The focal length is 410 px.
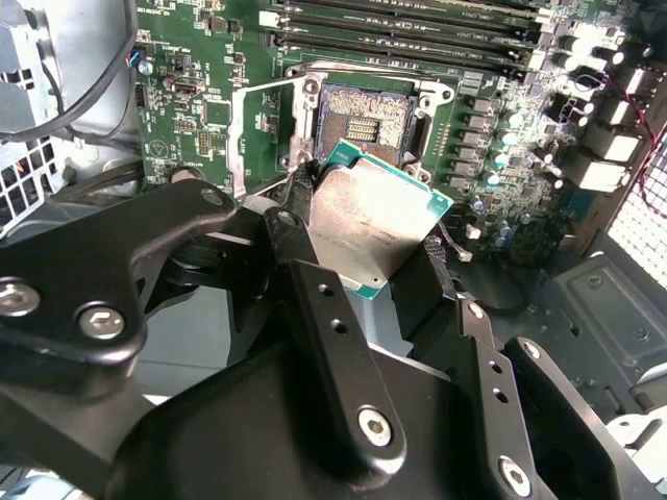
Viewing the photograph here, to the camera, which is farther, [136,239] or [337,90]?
[337,90]

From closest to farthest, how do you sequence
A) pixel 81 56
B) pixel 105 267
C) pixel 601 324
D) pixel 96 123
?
pixel 105 267 → pixel 601 324 → pixel 81 56 → pixel 96 123

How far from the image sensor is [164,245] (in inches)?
3.50

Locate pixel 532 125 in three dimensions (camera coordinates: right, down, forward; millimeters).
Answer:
(128, -78, 262)

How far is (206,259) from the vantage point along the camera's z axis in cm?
10.8

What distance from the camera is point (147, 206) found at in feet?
0.311

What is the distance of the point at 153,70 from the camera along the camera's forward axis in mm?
245

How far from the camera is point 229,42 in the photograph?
0.776 ft

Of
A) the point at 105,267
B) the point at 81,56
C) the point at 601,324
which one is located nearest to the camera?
the point at 105,267

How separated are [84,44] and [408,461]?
28.8cm

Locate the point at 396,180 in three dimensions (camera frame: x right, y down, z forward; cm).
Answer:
(2.1, -2.2, 13.4)

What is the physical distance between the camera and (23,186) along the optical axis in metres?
0.253

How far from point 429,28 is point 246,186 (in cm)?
15.1

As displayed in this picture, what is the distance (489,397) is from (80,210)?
0.314 meters

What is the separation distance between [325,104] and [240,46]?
5.9 centimetres

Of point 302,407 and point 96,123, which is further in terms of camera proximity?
point 96,123

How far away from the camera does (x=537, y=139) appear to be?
0.267 metres

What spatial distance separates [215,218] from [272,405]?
0.053 metres

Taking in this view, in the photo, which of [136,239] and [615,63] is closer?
[136,239]

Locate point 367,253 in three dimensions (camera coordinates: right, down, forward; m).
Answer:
(0.012, 0.002, 0.146)

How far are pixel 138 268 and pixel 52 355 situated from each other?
0.086ft

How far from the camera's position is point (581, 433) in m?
0.090

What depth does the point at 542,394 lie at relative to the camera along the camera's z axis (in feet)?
0.330
